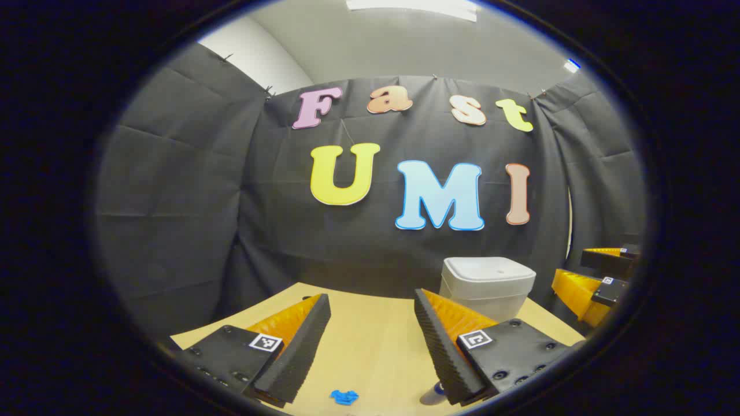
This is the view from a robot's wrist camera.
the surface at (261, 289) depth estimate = 883 mm
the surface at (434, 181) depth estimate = 779 mm
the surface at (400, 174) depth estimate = 821 mm
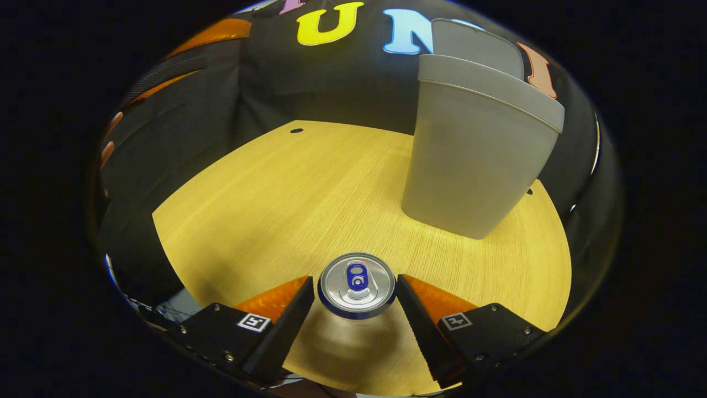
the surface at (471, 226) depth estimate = 238 mm
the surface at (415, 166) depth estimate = 230 mm
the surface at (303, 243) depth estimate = 250 mm
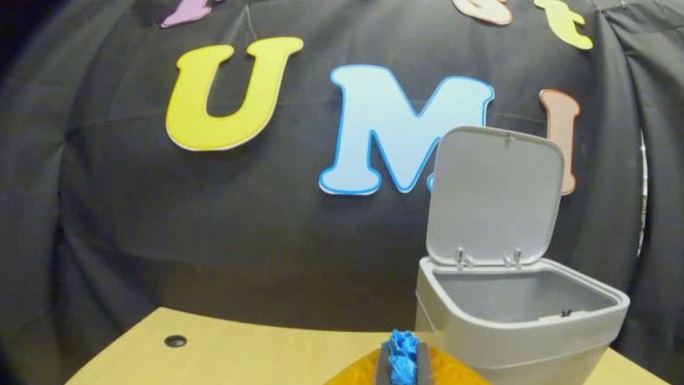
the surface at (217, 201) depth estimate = 626 mm
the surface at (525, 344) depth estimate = 171 mm
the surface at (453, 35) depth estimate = 608 mm
